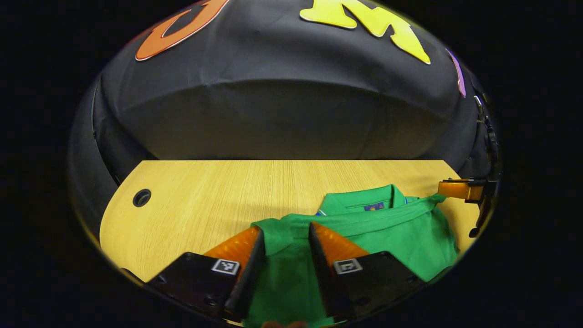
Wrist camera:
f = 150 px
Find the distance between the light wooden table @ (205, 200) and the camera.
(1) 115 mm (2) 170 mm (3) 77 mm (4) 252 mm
2

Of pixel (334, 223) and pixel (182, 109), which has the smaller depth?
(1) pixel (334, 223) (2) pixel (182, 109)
1

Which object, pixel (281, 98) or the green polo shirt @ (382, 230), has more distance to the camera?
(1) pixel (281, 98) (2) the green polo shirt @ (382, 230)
1

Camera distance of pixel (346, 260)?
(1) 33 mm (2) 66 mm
2

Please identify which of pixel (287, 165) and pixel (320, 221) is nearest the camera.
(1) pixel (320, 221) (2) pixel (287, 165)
1

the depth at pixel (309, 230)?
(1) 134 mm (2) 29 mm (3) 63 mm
1

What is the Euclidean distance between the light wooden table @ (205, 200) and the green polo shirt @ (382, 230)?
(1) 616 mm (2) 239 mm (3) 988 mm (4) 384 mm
2

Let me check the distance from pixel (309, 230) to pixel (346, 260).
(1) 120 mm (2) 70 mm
2

